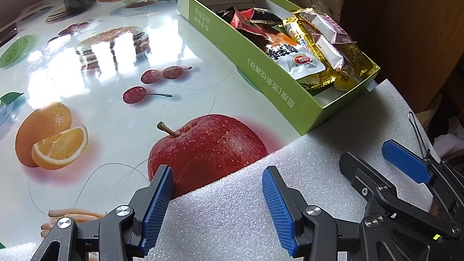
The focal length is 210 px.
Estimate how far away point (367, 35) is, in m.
0.666
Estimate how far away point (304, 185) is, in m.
0.123
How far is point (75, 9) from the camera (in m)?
0.276
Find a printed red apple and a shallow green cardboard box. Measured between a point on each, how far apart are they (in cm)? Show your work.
Printed red apple: at (212, 146), depth ≈ 14.3 cm
Shallow green cardboard box: at (302, 111), depth ≈ 14.6 cm
Gap across the image ≈ 7.1 cm
Depth gap = 14.6 - 14.3 = 0.3 cm
Distance = √(gap across the image² + depth gap²) = √(7.1² + 0.3²) = 7.1 cm
